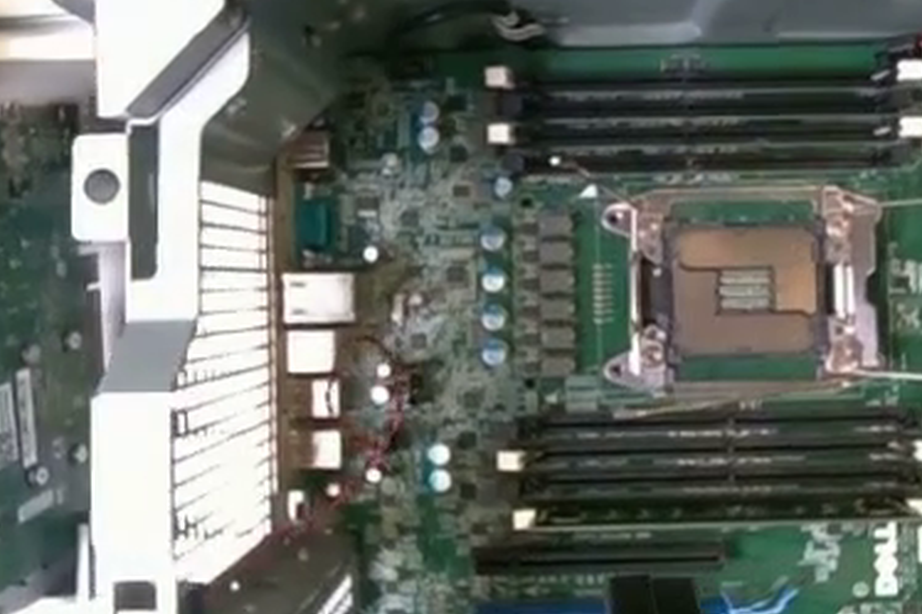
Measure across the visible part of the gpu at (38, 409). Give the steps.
True size ≈ 16.0 cm
Endpoints: (21, 118), (50, 595)
Apparent size = √((50 - 21)² + (595 - 118)²) = 478 px
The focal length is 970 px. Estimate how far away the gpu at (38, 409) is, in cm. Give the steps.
Distance from the camera = focal length × true size / apparent size = 970 × 16.0 / 478 = 32.5 cm
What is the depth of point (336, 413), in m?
0.342
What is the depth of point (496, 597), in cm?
35.4
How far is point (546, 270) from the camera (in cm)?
35.4
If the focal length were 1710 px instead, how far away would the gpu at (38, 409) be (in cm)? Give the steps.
Distance from the camera = focal length × true size / apparent size = 1710 × 16.0 / 478 = 57.2 cm
